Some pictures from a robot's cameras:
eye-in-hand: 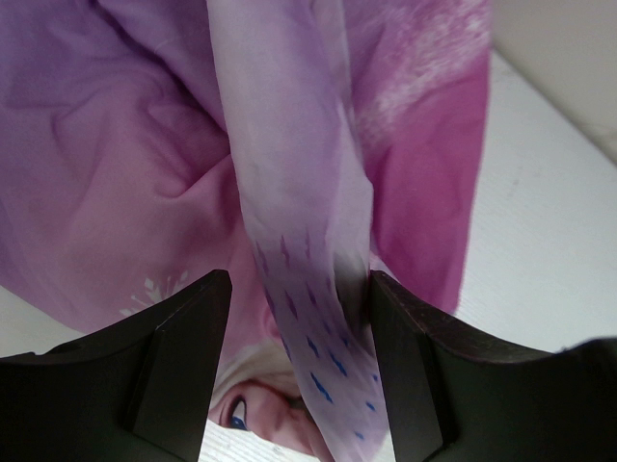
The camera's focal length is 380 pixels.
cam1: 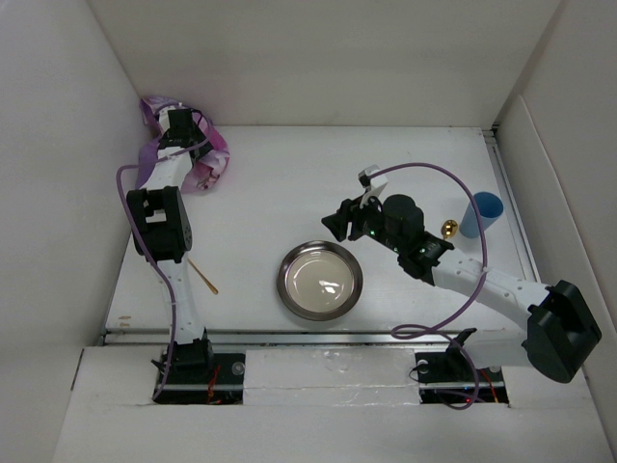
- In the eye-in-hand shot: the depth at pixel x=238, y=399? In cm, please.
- Its depth is about 18.6 centimetres.
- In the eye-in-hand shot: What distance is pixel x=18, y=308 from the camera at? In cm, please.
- Somewhere near 19.0 centimetres.
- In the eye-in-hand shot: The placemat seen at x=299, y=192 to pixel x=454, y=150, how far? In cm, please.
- Close to 8.2 centimetres.
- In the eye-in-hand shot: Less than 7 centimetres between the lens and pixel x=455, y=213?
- nope
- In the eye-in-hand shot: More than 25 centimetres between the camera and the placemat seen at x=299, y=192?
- nope
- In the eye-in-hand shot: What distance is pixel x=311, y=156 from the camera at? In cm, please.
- The depth is 12.1 centimetres.
